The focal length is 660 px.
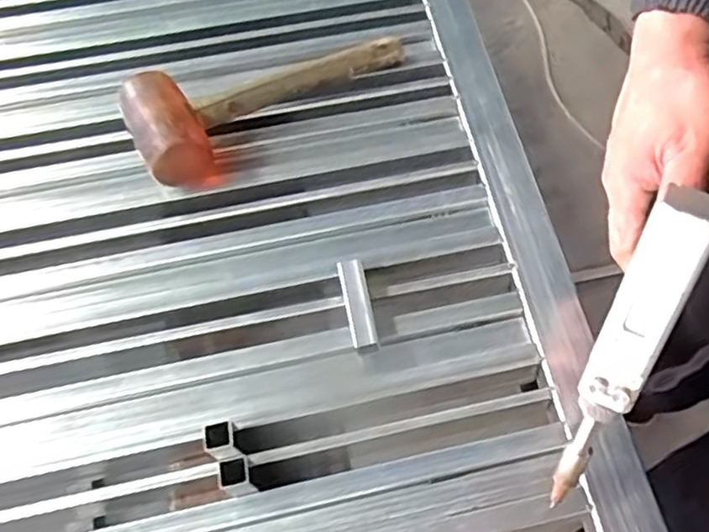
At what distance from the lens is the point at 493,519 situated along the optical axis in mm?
481

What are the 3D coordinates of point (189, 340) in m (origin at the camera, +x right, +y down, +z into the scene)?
(-0.143, 0.066, 0.601)

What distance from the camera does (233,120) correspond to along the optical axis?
0.701 metres

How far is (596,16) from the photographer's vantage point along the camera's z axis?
196.7cm

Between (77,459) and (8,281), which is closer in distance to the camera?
(77,459)

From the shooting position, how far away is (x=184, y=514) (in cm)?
51.3

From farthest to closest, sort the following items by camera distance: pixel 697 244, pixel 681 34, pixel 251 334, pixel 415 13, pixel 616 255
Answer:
1. pixel 415 13
2. pixel 251 334
3. pixel 616 255
4. pixel 681 34
5. pixel 697 244

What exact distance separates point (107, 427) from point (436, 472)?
0.271m

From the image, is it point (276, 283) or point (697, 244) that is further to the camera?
point (276, 283)

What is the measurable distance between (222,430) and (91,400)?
0.132m

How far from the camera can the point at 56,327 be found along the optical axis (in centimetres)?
61.0

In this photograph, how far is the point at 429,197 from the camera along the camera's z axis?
2.093ft

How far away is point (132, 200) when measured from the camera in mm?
674

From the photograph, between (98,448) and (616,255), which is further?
(98,448)

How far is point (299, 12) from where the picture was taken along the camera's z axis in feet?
2.611

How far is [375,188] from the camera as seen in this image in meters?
0.650

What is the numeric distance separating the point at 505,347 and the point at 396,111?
0.288 metres

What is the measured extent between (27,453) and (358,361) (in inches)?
10.66

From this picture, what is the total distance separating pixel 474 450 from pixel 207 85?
0.495 meters

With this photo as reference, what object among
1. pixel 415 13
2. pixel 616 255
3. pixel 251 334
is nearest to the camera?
pixel 616 255

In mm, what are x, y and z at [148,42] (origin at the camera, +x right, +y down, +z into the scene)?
(-236, -259, 797)

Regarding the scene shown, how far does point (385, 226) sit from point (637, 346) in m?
0.315

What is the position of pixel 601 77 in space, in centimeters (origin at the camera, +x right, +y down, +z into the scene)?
(69.4, -53.0, 178.4)
